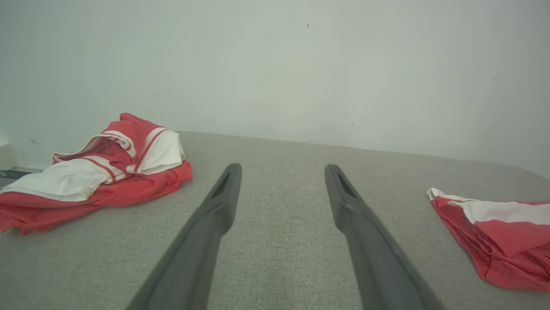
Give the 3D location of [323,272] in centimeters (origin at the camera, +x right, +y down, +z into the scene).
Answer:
(4.9, 10.8, 20.5)

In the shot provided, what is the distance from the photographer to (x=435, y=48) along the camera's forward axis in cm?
54.0

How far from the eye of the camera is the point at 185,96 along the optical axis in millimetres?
595

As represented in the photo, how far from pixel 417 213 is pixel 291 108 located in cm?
42.7

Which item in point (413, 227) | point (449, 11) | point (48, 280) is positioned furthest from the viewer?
point (449, 11)

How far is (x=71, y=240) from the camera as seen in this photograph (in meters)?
0.21

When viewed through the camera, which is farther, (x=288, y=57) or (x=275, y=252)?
(x=288, y=57)

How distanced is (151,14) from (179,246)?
653 mm

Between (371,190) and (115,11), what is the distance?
0.71 metres

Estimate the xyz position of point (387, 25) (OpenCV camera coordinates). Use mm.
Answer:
(291, -353, 518)

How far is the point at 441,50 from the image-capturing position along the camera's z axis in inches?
21.35

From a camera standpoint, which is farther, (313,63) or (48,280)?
(313,63)

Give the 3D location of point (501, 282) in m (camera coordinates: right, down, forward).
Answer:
(0.244, 0.128, 0.206)

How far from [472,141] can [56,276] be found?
998 mm

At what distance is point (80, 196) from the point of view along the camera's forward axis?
230mm

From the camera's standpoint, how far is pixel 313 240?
23.4 centimetres

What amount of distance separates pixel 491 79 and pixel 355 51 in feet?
1.39

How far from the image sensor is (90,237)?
0.705 ft

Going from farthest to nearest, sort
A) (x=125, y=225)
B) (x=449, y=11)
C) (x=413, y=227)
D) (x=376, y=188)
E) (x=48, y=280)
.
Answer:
(x=449, y=11) → (x=376, y=188) → (x=413, y=227) → (x=125, y=225) → (x=48, y=280)

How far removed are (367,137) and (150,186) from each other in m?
0.61

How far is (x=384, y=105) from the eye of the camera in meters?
0.61

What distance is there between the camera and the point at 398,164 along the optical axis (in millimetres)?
418
